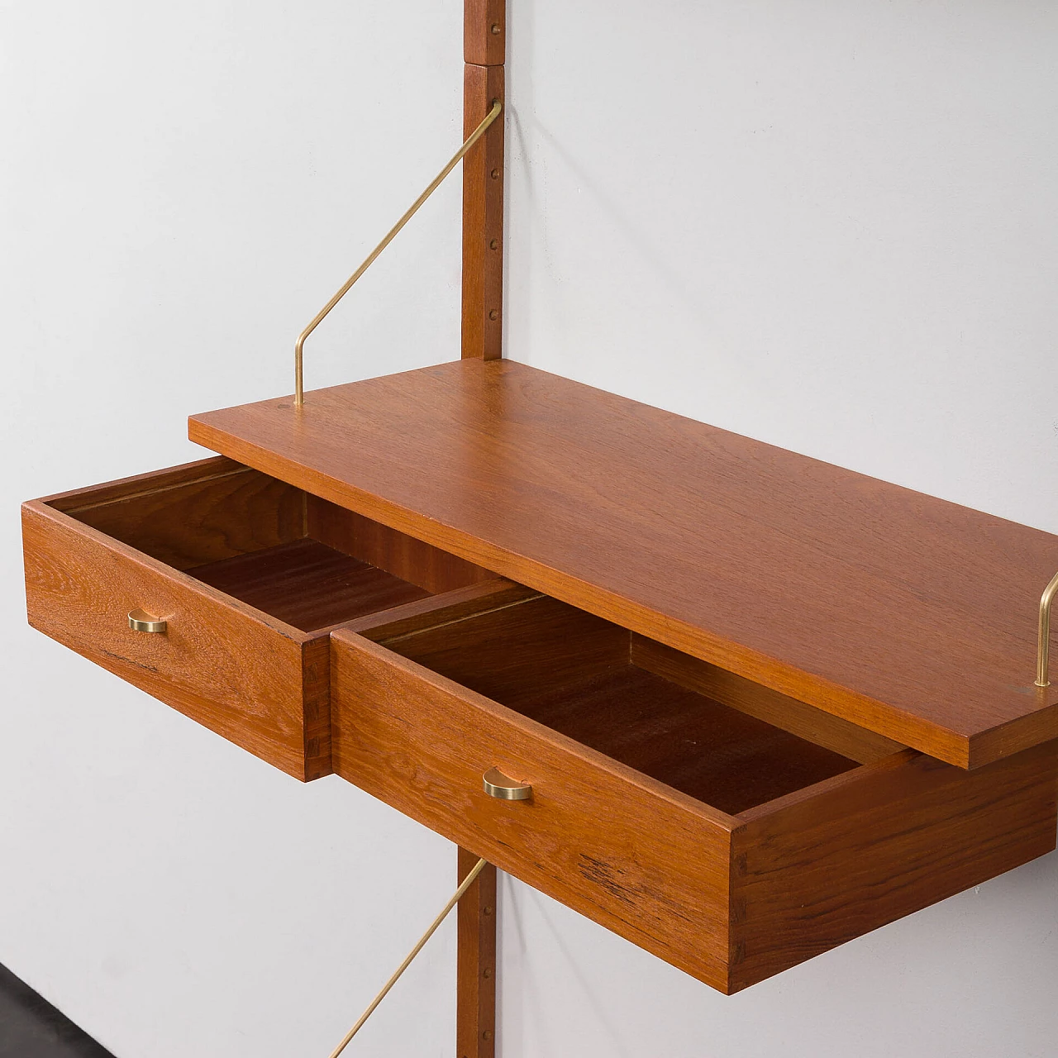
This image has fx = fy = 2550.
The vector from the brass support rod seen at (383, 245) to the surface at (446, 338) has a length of 0.20 meters.
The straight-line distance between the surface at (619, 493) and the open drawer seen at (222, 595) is 0.34 meters.
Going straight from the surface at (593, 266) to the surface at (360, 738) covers 0.58 meters.
